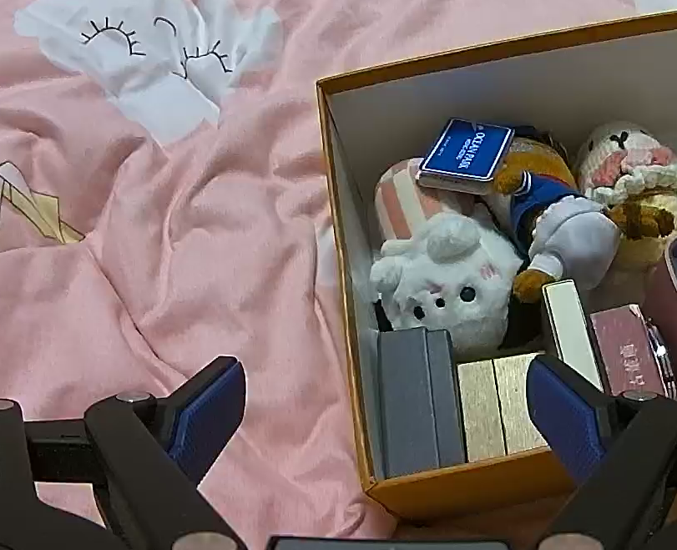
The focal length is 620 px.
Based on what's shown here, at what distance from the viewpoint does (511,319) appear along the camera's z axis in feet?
0.98

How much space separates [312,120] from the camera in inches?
16.67

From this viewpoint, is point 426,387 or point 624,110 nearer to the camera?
point 426,387

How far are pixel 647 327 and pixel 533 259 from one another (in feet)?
0.22

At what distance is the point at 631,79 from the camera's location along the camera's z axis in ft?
1.07

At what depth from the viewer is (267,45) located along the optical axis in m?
0.46

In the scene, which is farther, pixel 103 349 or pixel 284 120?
pixel 284 120

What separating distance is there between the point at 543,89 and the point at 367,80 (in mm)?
103

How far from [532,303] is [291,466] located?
0.477 ft

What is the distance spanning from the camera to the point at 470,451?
10.14 inches

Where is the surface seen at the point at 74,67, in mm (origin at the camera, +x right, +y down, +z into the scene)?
(-198, -149, 414)

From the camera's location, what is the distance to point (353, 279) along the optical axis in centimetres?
27.5

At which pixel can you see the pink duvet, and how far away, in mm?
(53,247), 356 mm

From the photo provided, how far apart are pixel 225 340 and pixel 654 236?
231 mm

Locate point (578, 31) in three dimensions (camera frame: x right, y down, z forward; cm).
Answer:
(12.8, -13.0, 29.8)

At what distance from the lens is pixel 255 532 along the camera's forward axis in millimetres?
280

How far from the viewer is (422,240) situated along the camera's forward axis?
31.0 centimetres

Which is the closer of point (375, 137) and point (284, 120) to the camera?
point (375, 137)
